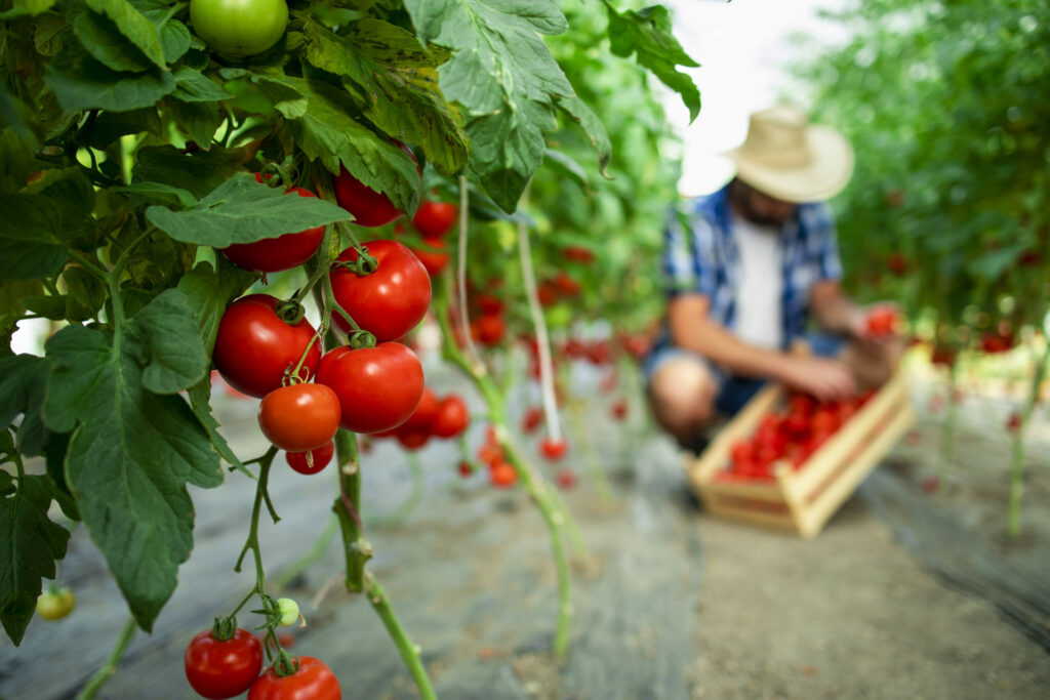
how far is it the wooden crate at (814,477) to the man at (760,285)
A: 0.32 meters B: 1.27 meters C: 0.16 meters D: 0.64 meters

D: 0.64 meters

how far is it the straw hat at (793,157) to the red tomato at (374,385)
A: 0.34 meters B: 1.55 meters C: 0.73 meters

B: 1.55 meters

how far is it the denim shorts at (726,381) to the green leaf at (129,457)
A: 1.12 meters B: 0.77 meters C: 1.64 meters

C: 1.64 meters

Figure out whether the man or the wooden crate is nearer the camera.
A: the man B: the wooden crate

B: the wooden crate

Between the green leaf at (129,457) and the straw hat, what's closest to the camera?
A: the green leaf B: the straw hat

A: the green leaf

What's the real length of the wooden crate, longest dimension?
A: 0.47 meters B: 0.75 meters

A: 0.47 meters

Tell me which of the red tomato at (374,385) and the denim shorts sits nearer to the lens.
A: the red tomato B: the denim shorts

A: the red tomato

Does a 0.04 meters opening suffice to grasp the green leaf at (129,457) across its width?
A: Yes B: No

B: No

